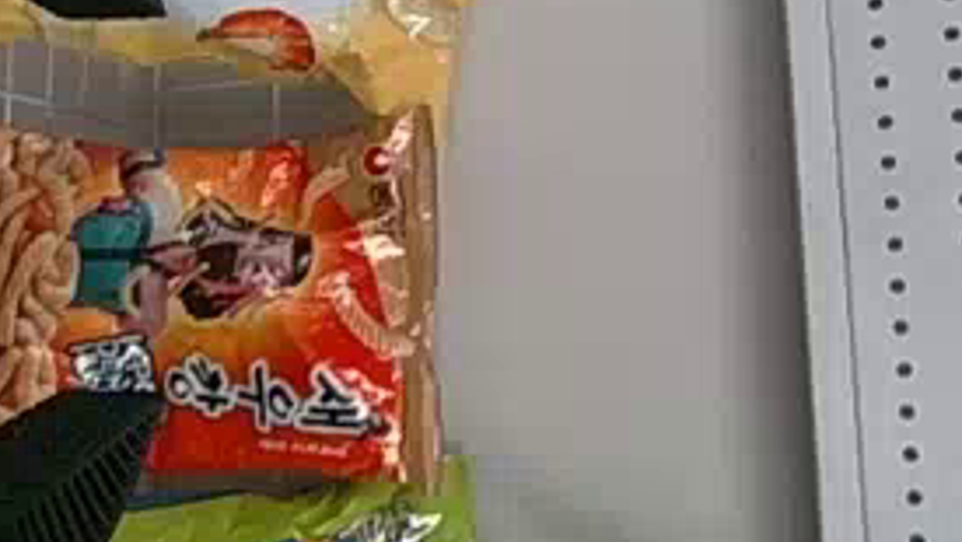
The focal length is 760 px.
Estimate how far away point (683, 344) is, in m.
0.336
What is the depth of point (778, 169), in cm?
32.8
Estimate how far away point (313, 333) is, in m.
0.313
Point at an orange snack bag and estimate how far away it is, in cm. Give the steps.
Pixel: (211, 277)
Edge pixels: (199, 152), (199, 473)
Size in the image = 473 - 152 = 321 px
Actual size ≈ 14.2 cm
Distance from the camera = focal length * actual size / size in the image = 760 * 14.2 / 321 = 33.6 cm
